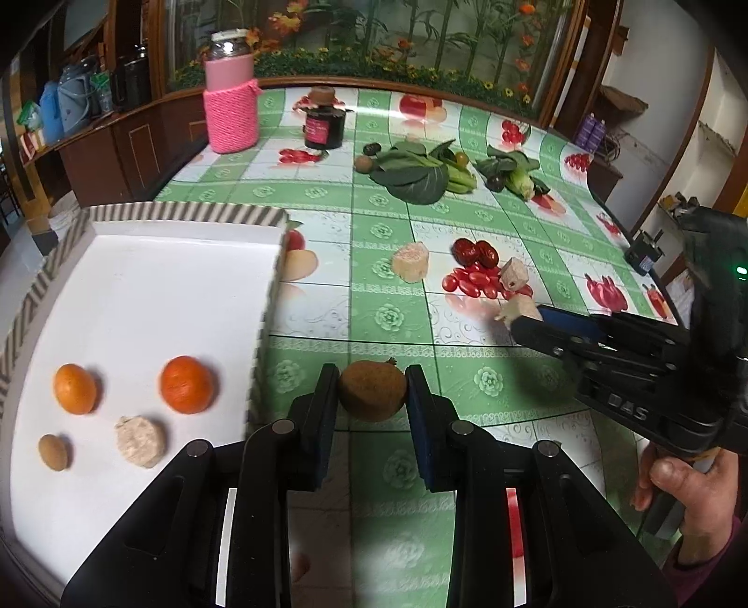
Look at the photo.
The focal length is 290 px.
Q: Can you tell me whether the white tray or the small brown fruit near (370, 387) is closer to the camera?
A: small brown fruit
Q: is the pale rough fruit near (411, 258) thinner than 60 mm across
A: Yes
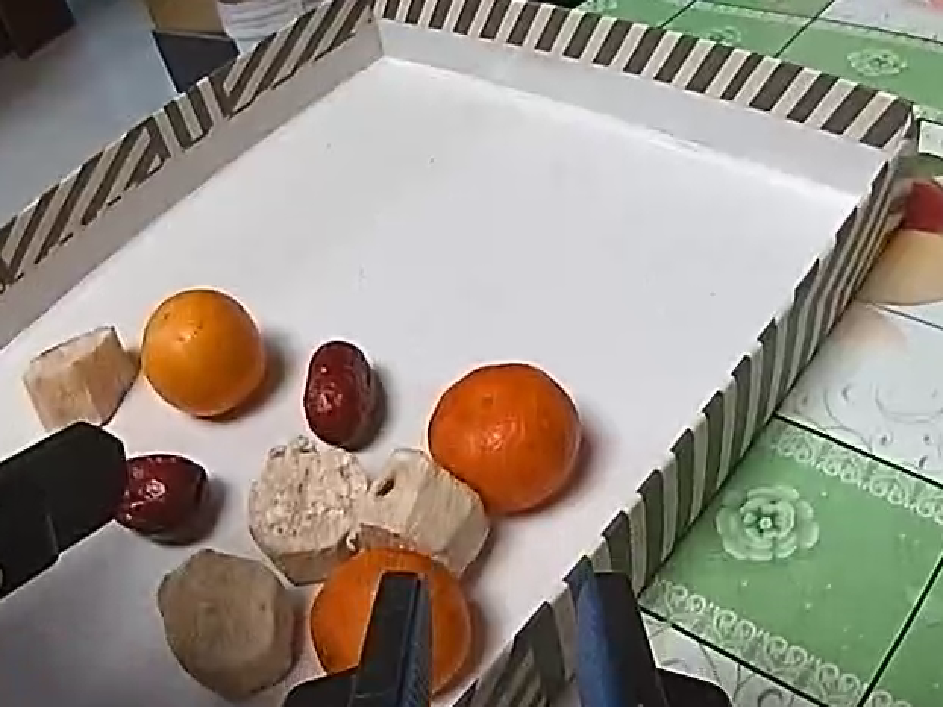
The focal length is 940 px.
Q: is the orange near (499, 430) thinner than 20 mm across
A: No
